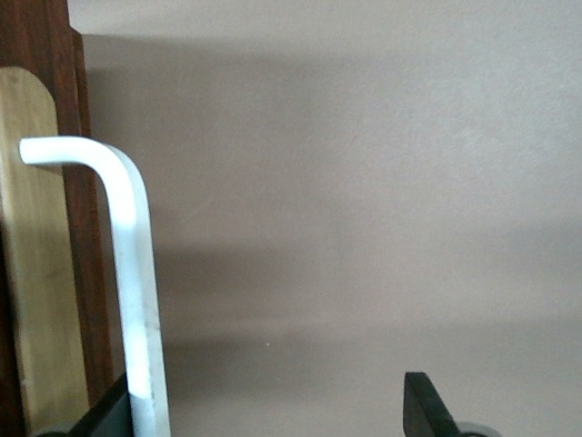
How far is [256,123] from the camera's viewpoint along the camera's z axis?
10.89 inches

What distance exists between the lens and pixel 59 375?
0.461 ft

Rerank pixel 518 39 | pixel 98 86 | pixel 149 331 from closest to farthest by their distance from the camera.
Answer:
pixel 149 331 < pixel 518 39 < pixel 98 86

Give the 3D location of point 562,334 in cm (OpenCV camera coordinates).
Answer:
(17.3, 7.4, 26.4)

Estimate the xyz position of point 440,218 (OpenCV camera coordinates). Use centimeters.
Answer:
(9.4, 0.0, 26.9)

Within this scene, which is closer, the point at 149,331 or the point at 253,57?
the point at 149,331

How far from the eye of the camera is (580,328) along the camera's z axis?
263 mm

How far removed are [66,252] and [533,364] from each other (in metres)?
0.274

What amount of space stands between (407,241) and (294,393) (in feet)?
0.408

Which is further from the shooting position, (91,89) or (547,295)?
(91,89)

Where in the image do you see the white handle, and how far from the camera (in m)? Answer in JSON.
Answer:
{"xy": [136, 330], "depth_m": 0.126}

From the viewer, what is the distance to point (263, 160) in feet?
0.909

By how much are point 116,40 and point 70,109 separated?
139mm

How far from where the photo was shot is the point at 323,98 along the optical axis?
0.893 ft

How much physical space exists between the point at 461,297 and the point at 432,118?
114mm

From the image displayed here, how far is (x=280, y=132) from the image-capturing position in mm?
275

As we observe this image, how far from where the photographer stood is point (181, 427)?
291 millimetres

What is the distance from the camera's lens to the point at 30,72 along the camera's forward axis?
0.469 feet
